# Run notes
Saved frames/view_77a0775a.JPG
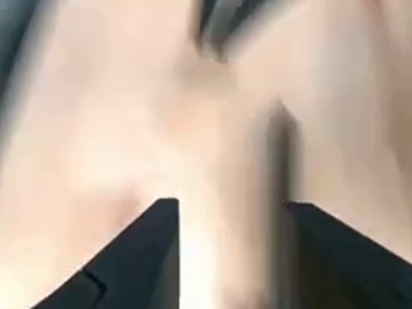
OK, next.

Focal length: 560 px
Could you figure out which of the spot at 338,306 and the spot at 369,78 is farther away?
The spot at 369,78.
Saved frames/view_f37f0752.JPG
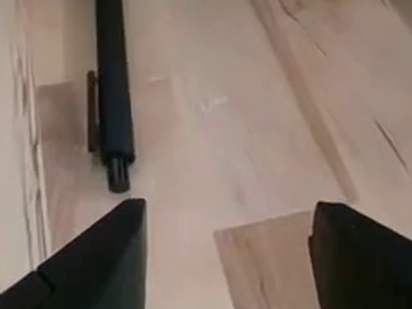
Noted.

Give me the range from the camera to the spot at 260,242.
Approximately 15.6 centimetres.
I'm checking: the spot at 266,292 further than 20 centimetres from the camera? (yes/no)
No.
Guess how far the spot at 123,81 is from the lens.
Approximately 18.0 centimetres.
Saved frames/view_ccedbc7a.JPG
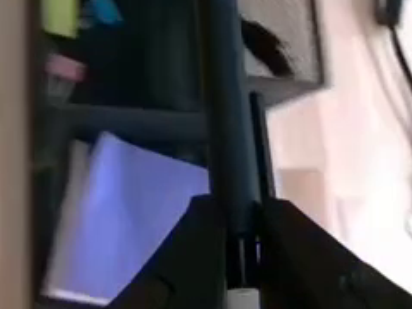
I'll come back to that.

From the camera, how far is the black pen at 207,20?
Approximately 11.0 centimetres.
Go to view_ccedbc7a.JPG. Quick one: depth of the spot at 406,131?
Approximately 42.4 centimetres.
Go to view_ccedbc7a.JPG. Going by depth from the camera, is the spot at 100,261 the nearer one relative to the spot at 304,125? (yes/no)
Yes.
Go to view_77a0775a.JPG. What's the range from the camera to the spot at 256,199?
Approximately 27.5 centimetres.
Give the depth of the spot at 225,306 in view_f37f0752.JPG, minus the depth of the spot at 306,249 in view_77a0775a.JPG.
5.9 centimetres.
